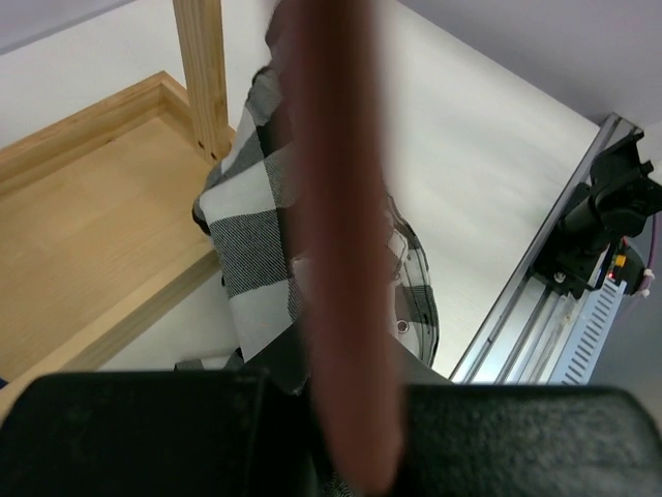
camera depth of the point at (107, 359): 38 cm
the point at (499, 71) camera distance: 71 cm
camera range to the point at (631, 139): 44 cm
direct distance the point at (133, 132)–the point at (107, 359): 29 cm
the point at (644, 331) distance from viewpoint: 50 cm
